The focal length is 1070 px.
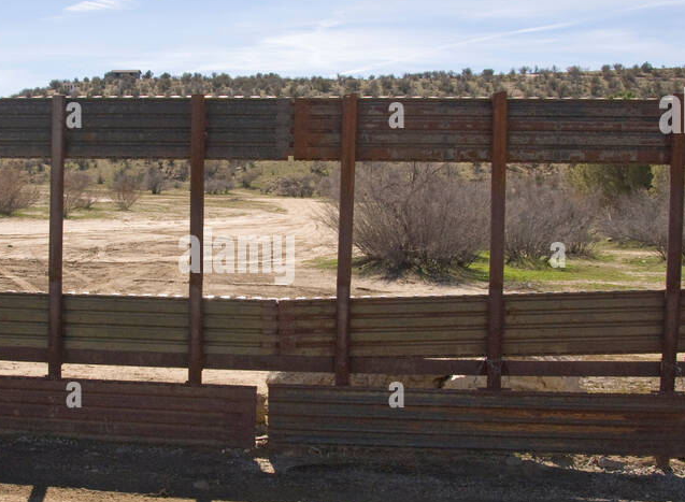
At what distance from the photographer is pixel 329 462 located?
9162mm

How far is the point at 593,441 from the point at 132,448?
13.1 feet

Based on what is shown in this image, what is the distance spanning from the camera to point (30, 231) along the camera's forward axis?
101 ft

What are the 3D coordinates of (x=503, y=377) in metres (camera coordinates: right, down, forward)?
(1.54, 1.23, 10.48)

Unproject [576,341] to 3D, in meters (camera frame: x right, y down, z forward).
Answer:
(2.05, 0.80, 9.67)

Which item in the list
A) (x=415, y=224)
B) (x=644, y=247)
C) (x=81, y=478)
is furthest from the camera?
(x=644, y=247)

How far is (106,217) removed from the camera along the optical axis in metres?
36.1

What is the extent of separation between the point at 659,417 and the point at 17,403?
5.68 metres

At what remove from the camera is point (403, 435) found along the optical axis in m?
9.33

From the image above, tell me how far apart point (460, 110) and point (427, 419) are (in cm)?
270

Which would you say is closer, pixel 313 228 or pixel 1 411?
pixel 1 411

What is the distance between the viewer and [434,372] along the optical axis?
31.0 feet

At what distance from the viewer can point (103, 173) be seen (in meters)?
57.1

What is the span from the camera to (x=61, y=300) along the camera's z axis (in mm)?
9650

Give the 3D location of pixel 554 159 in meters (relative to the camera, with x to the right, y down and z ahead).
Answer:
(1.78, -0.77, 9.38)

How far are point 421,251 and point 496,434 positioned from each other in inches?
581

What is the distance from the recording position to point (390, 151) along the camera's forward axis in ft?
31.1

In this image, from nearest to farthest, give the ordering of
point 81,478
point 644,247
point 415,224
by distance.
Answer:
point 81,478
point 415,224
point 644,247

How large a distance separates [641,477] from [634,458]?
557 millimetres

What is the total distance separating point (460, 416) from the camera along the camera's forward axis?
9.33 metres

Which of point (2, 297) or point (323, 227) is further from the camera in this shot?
point (323, 227)

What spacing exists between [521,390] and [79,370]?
19.7ft

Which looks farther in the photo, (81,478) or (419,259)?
(419,259)
